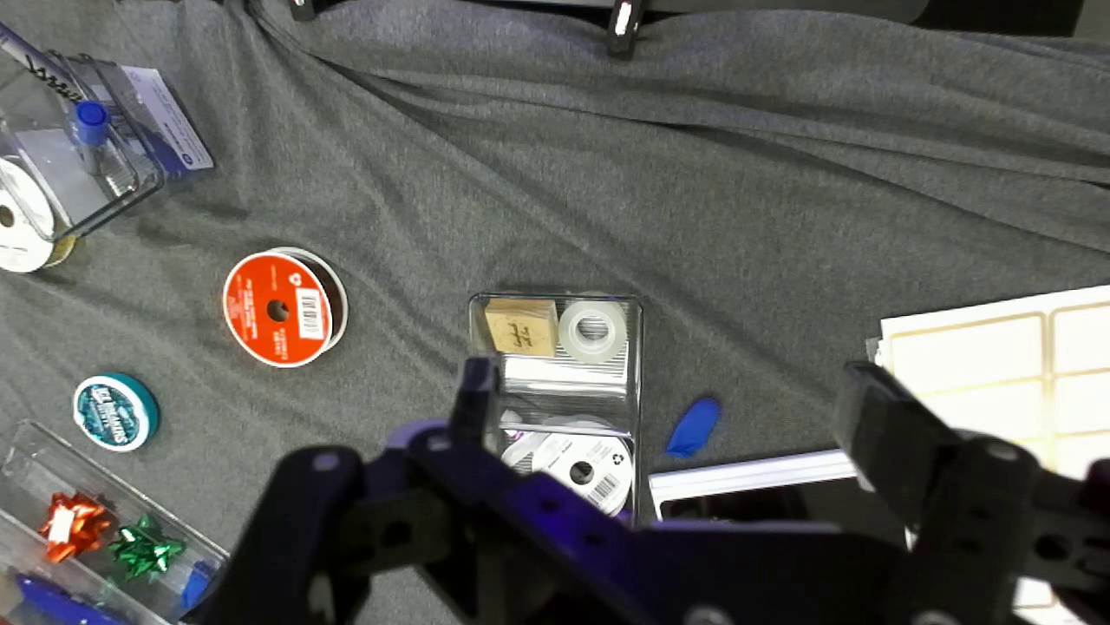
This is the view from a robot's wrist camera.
<question>Check whether the whitish tape roll at (x=609, y=347) measures more than 100 millimetres from side to side.</question>
<answer>No.</answer>
<question>Straight-line distance, the red spool at (x=261, y=316) to the whitish tape roll at (x=609, y=347)? No need to be exact.</question>
<answer>Approximately 294 millimetres.</answer>
<question>Estimate depth: the whitish tape roll at (x=609, y=347). No need to be exact.</question>
<answer>Approximately 506 millimetres.</answer>
